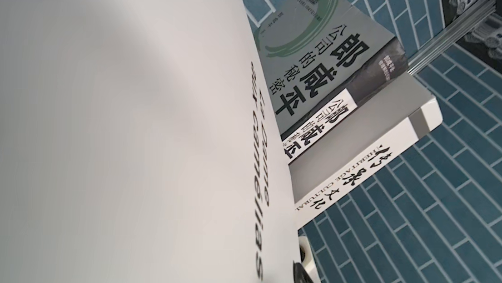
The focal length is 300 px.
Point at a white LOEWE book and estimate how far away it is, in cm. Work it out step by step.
Position in the image: (400, 114)
Opposite edges: (338, 124), (374, 172)
Apparent size = √((374 - 338)² + (172 - 124)²) = 60 px
Real size ≈ 5.6 cm
Depth = focal length × real size / apparent size = 300 × 5.6 / 60 = 28.0 cm
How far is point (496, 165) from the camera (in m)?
0.683
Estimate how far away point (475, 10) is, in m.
0.805
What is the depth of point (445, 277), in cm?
66.4
